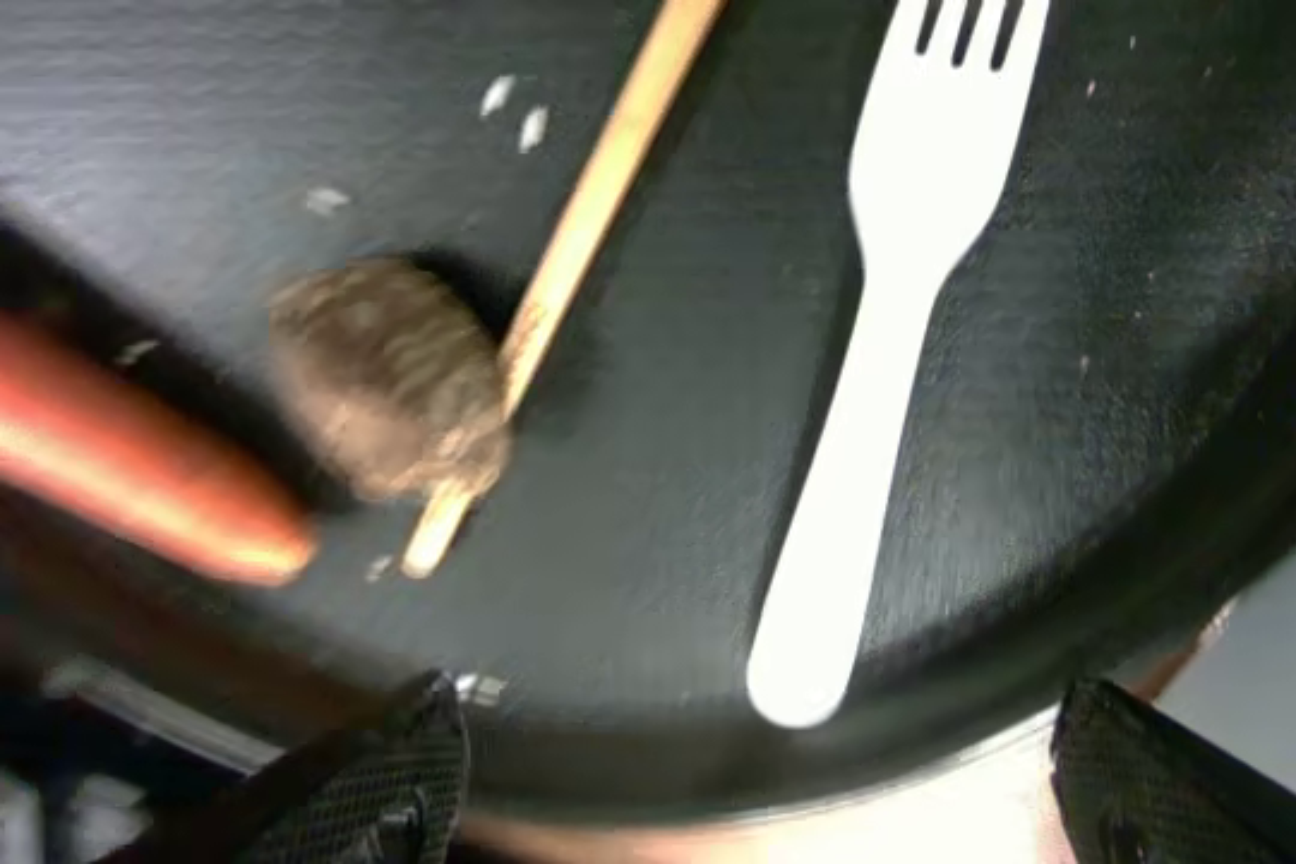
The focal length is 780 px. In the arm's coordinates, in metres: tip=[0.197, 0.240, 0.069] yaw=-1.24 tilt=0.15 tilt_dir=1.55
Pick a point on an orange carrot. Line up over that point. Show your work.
Orange carrot: pixel (104, 452)
Where the gripper would land: (810, 470)
Error right in the image ≈ -0.153 m
Error up in the image ≈ 0.000 m
Image right, in the arm's axes = (cos(yaw), sin(yaw)) = (cos(-1.24), sin(-1.24)) = (0.325, -0.946)
Image up, in the arm's axes = (-sin(yaw), cos(yaw)) = (0.946, 0.325)
Move = error right × image right + error up × image up = -0.153 × (0.325, -0.946) + 0.000 × (0.946, 0.325) = (-0.050, 0.145) m
Goal = tip + move = (0.197, 0.240) + (-0.050, 0.145) = (0.147, 0.385) m
Length of the move = √((-0.050)² + 0.145²) = 0.153 m
Lined up already (within 0.02 m)? 0.153 ≥ 0.02, so no
